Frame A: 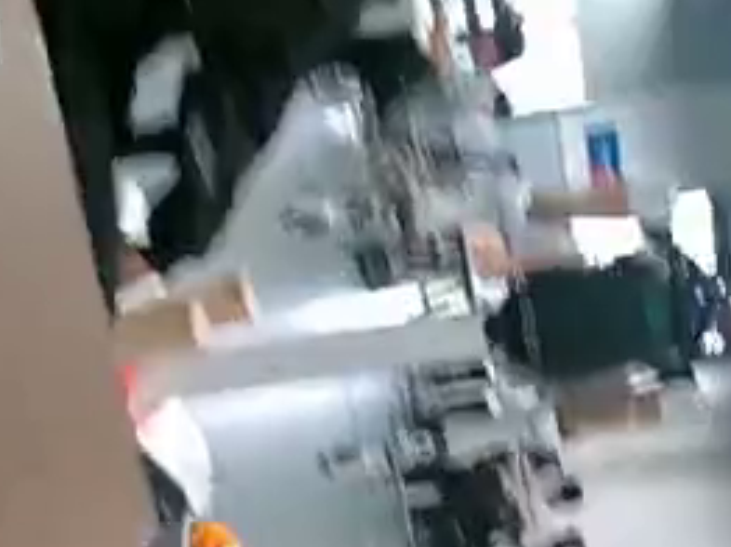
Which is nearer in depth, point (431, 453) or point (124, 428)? Point (124, 428)
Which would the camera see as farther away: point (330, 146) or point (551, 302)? Point (330, 146)
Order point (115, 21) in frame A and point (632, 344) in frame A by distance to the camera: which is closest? Point (115, 21) in frame A
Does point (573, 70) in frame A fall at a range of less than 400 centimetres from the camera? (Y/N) N
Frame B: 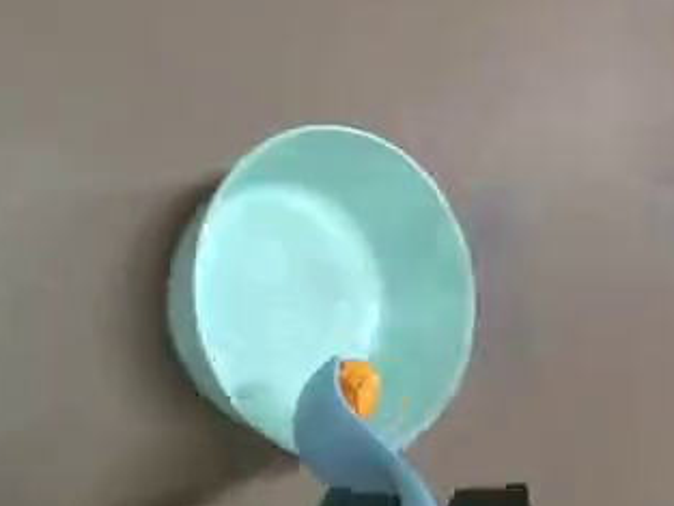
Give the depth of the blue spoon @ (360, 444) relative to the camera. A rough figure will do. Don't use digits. Sixteen centimetres
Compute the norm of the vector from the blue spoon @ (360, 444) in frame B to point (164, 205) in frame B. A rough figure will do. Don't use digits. Seventeen centimetres
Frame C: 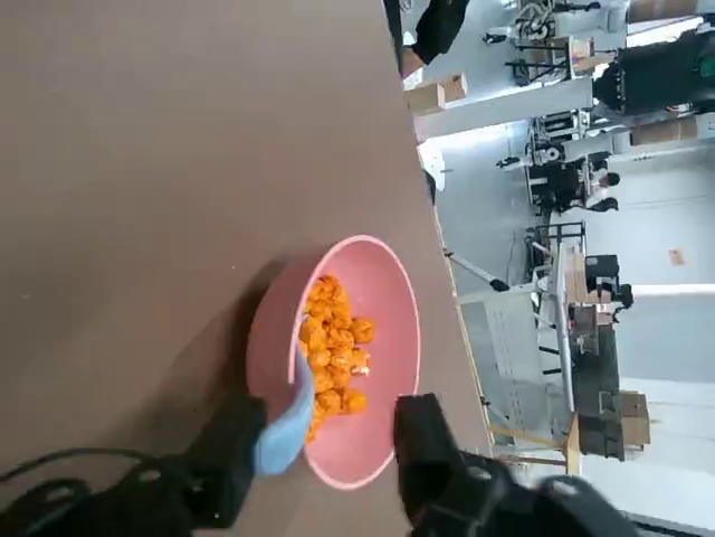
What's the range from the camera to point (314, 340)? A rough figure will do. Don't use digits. Twenty-five centimetres
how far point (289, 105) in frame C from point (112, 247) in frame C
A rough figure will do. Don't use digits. Fifteen centimetres
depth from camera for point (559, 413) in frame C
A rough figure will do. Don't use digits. Two hundred sixty-eight centimetres
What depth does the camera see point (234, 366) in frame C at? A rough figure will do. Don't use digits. Twenty-three centimetres
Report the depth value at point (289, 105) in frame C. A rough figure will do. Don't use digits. Twenty-eight centimetres
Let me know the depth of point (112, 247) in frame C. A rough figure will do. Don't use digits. Seventeen centimetres
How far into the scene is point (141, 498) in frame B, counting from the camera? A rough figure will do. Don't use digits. Twenty-nine centimetres
